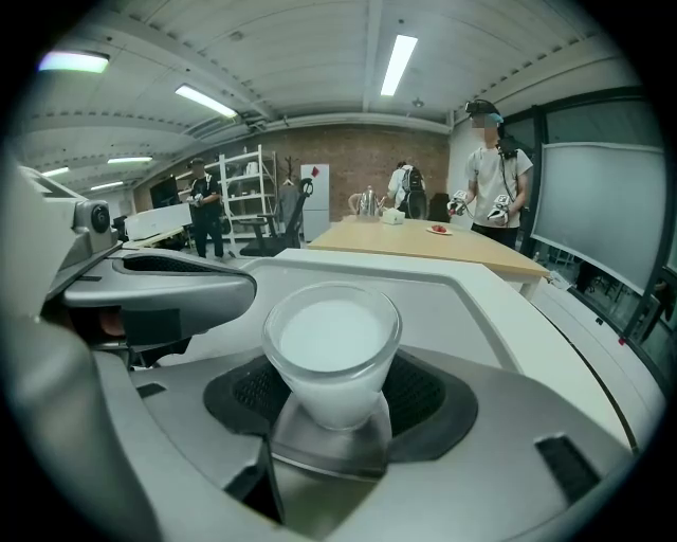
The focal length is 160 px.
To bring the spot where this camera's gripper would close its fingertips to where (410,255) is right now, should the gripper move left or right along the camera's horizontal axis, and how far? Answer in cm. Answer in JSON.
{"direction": "right", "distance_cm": 22.4}

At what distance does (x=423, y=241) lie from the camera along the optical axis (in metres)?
0.603

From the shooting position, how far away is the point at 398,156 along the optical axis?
9.093 feet

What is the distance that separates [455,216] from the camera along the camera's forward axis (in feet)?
8.747

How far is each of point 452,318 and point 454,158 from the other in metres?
3.862

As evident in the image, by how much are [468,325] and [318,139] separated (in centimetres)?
380.3

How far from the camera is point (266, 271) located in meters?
0.288

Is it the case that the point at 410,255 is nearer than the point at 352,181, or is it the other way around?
the point at 410,255

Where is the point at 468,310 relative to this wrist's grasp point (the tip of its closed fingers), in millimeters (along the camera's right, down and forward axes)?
(182, 7, 74)

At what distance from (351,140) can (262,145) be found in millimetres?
1959

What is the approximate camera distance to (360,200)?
1.018 metres

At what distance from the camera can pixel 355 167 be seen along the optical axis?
2977 mm

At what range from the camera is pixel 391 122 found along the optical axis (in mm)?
2326

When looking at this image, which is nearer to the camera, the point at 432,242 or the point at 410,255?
the point at 410,255

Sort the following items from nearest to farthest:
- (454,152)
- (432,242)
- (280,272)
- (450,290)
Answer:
1. (450,290)
2. (280,272)
3. (432,242)
4. (454,152)

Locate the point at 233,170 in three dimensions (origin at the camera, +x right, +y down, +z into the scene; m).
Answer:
(-2.496, -2.246, 3.002)

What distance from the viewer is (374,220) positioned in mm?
1034

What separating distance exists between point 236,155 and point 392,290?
4598mm

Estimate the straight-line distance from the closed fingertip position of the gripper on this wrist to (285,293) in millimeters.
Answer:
142

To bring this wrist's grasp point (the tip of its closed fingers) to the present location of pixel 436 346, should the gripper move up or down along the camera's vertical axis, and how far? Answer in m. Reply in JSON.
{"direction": "down", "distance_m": 0.028}

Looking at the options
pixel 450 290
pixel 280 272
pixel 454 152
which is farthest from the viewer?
pixel 454 152

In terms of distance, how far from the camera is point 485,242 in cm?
66.6

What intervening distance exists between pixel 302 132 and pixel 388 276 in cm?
384.0

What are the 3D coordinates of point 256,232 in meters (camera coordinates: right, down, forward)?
(-0.745, -0.309, 1.318)

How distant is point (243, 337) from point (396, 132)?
12.732ft

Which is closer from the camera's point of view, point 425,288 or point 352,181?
point 425,288

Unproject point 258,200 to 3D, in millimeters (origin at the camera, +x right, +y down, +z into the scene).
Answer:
(-1915, -1563, 3376)
